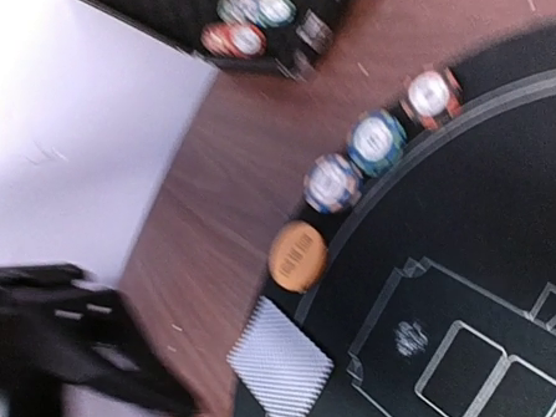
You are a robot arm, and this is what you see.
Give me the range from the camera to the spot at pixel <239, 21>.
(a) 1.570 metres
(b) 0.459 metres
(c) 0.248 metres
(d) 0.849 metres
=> b
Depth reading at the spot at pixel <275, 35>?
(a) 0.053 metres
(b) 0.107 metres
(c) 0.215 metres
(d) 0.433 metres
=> d
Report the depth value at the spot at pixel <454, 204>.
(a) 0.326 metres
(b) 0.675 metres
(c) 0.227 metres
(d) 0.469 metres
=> c
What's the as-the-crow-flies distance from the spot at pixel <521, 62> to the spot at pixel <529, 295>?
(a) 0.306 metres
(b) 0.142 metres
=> b
